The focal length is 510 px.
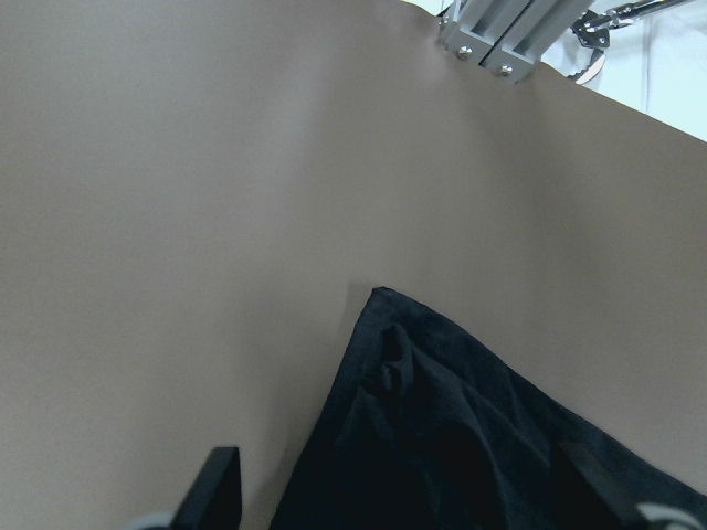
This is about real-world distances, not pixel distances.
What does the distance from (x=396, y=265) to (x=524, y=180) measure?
0.105 meters

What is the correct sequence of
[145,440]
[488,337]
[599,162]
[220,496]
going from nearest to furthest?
[220,496] < [145,440] < [488,337] < [599,162]

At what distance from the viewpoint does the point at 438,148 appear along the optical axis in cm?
29.1

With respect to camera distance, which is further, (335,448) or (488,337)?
(488,337)

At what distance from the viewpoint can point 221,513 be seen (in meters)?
0.117

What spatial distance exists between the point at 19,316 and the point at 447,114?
0.238 meters

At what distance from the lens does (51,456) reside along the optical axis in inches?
7.64

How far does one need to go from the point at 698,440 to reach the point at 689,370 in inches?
1.63

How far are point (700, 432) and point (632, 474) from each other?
73mm

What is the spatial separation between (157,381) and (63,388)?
0.114 ft

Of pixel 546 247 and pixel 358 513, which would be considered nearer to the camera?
pixel 358 513

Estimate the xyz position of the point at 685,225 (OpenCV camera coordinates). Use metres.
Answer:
(0.219, -0.028, 0.339)

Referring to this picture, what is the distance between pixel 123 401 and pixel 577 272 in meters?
0.251

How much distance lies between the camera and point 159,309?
0.218 m

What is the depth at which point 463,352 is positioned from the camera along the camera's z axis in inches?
9.91

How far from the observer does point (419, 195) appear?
278 millimetres

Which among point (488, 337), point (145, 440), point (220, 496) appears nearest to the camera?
point (220, 496)

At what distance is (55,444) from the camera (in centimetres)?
19.6

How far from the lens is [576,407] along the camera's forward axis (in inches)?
11.00

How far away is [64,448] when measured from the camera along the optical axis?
0.196 meters

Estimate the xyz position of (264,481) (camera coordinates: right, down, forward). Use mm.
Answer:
(-36, 87, 208)

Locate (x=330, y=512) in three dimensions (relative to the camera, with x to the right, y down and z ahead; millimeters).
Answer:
(-9, 98, 206)

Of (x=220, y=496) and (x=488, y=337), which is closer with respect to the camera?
(x=220, y=496)
